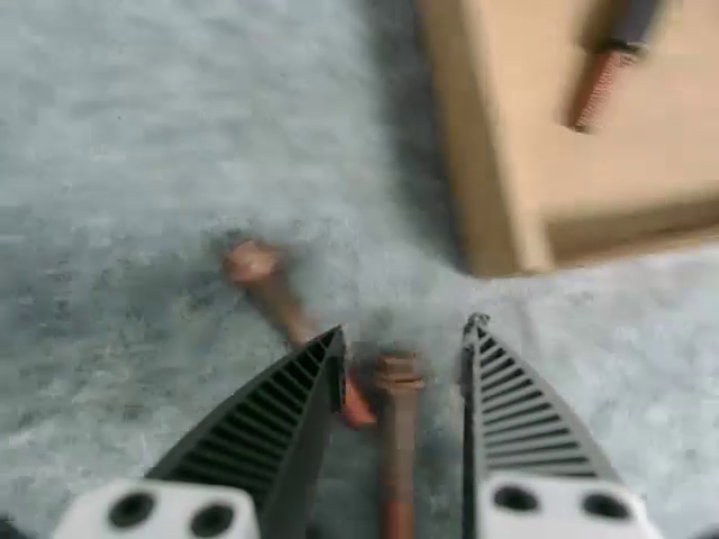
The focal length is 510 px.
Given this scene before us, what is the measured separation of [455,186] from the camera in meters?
0.187

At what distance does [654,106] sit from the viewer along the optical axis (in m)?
0.200

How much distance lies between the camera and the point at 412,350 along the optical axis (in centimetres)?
18.1

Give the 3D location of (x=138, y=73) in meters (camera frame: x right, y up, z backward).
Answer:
(-0.075, 0.067, -0.173)

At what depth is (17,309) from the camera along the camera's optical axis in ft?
0.528

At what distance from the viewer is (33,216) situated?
16.4cm

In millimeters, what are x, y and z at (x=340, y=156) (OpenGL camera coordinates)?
(-7, 41, -182)

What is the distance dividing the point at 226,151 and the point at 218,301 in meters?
0.052

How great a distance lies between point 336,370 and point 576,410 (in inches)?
4.35

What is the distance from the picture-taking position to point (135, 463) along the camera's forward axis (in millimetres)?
163

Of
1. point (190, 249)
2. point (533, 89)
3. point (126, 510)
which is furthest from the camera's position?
point (533, 89)

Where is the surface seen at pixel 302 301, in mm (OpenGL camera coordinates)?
(-20, -11, -175)

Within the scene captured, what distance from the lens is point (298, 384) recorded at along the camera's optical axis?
11.2 cm

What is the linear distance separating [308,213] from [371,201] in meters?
0.023

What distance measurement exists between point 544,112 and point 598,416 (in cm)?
11.6

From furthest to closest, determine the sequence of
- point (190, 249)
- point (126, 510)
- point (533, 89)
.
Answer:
point (533, 89)
point (190, 249)
point (126, 510)

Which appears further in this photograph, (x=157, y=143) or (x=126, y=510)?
(x=157, y=143)

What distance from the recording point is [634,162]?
197 mm

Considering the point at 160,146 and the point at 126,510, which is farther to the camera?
the point at 160,146

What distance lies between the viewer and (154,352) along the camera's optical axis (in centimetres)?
16.7

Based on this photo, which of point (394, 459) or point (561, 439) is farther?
point (394, 459)

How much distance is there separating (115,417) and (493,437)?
13.1 cm

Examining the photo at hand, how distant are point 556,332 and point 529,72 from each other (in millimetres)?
99
